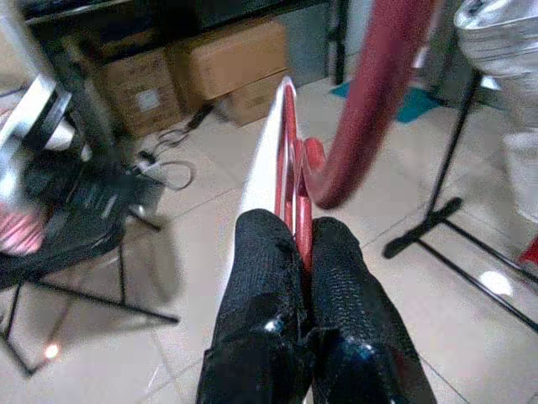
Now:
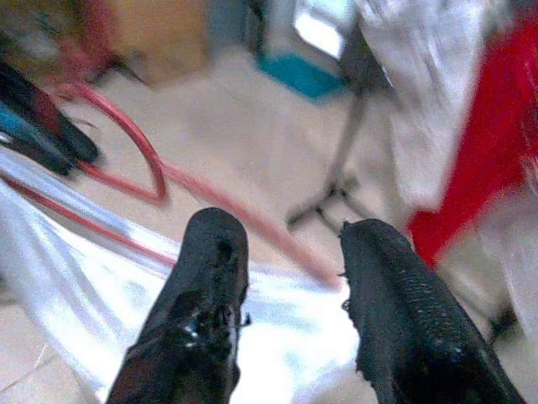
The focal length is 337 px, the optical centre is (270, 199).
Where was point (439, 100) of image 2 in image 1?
out of view
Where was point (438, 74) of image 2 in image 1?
out of view
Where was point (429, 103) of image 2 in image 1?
out of view
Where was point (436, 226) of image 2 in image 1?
out of view
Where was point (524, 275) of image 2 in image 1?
out of view
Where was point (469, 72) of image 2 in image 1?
out of view
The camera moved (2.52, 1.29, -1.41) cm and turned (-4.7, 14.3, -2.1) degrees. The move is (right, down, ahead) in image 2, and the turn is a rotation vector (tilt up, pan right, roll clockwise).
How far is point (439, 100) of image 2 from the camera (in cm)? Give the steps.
In image 1: out of view, so can't triangulate
Estimated depth ~ 66.4 cm
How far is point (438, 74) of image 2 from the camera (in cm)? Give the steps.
In image 1: out of view, so can't triangulate
Estimated depth ~ 63.3 cm
